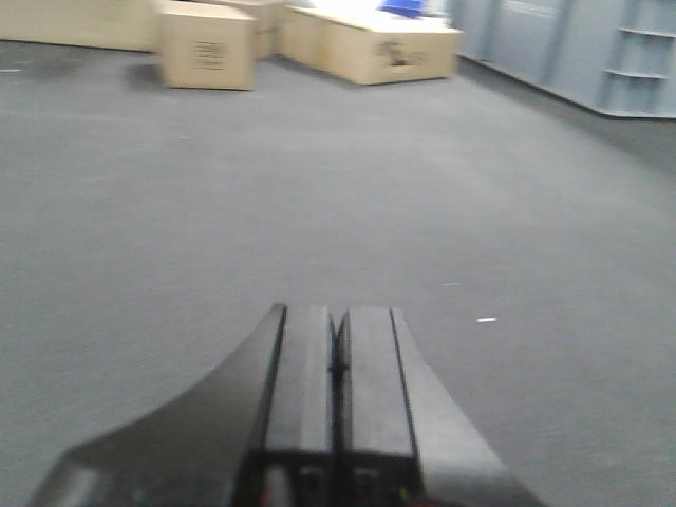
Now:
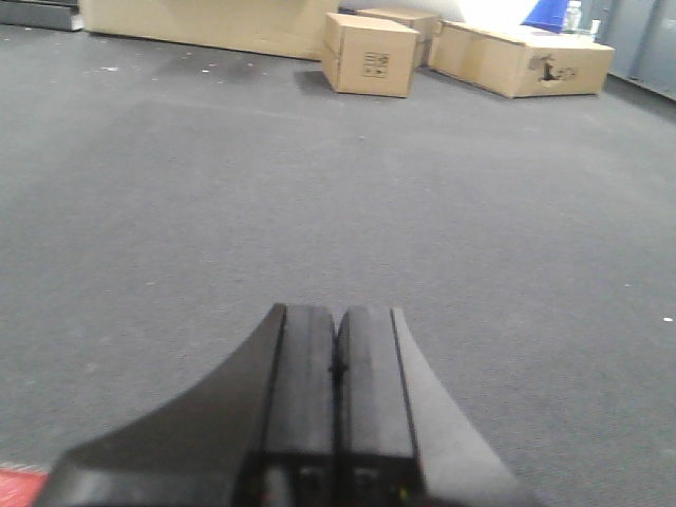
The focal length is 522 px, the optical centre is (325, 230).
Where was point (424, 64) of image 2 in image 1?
[275, 53]
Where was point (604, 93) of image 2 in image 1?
[456, 76]
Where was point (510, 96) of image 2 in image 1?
[360, 84]
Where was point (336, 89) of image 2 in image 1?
[169, 84]
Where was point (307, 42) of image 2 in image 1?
[140, 32]
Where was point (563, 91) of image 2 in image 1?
[413, 76]
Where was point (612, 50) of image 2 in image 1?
[460, 32]
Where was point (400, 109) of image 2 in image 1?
[241, 103]
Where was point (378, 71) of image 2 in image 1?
[213, 62]
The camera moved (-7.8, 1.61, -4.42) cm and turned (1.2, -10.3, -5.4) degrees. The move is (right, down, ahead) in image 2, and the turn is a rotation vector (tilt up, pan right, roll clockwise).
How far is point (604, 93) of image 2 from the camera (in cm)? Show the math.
In image 1: (456, 76)
Lens distortion: small
Without the rotation = (456, 76) rotated by (-1.2, 10.3, 5.4) degrees = (575, 96)
Disparity in x = 575 − 604 = -29 px
Pixels from centre = 575 − 325 = 250 px
Depth = (focal length × move right − pixels from centre × move ahead) / disparity = (522 × (-7.8) − 250 × (-4.42)) / (-29) = (-4071.6 − (-1105)) / (-29) = -2966.6 / (-29) = 102.3 cm
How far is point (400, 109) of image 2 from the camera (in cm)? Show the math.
In image 1: (241, 103)
Lens distortion: small
Without the rotation = (241, 103) rotated by (-1.2, 10.3, 5.4) degrees = (347, 113)
Disparity in x = 347 − 400 = -53 px
Pixels from centre = 347 − 325 = 22 px
Depth = (focal length × move right − pixels from centre × move ahead) / disparity = (522 × (-7.8) − 22 × (-4.42)) / (-53) = (-4071.6 − (-97.24)) / (-53) = -3974.36 / (-53) = 75.0 cm
